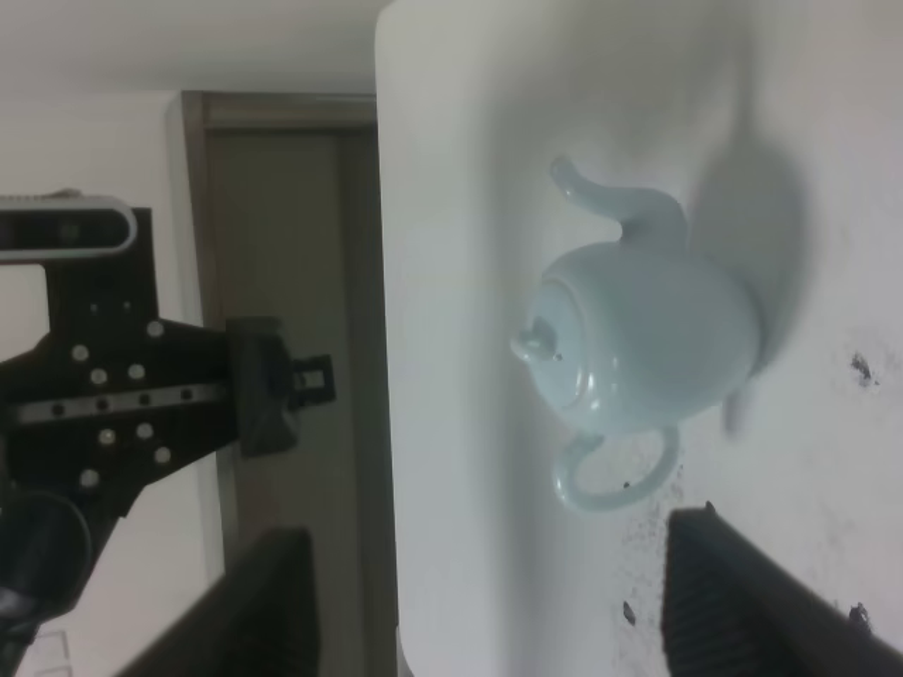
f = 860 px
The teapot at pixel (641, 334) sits 197 millimetres from the gripper's fingertips.
